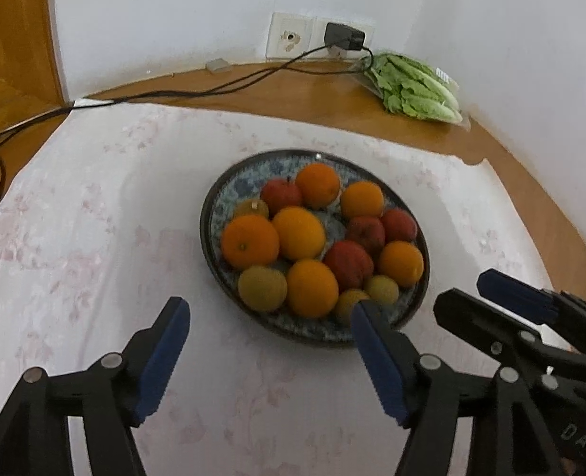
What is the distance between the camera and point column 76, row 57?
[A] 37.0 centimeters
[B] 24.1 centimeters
B
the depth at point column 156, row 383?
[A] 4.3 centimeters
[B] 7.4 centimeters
B
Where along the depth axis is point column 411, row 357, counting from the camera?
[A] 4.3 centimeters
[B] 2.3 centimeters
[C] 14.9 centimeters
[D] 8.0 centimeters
D
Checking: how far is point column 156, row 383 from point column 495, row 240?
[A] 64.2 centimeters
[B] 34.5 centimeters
B
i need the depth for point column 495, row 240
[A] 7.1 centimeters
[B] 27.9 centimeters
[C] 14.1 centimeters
B
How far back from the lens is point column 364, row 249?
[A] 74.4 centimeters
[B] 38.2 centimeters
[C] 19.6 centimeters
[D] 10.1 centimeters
C
